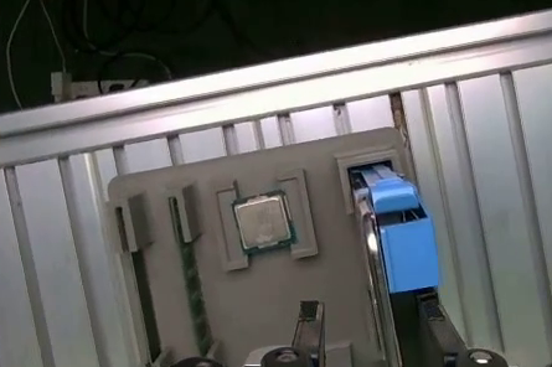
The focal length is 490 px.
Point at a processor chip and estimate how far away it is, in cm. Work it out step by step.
Pixel: (262, 216)
Edges: (258, 196), (269, 248)
Size in pixels = √((269 − 258)² + (248 − 196)²) = 53 px
Actual size ≈ 3.6 cm
Distance from the camera = focal length × actual size / size in pixels = 490 × 3.6 / 53 = 33.3 cm
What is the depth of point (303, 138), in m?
0.346
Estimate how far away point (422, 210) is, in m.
0.195
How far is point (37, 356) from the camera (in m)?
0.348
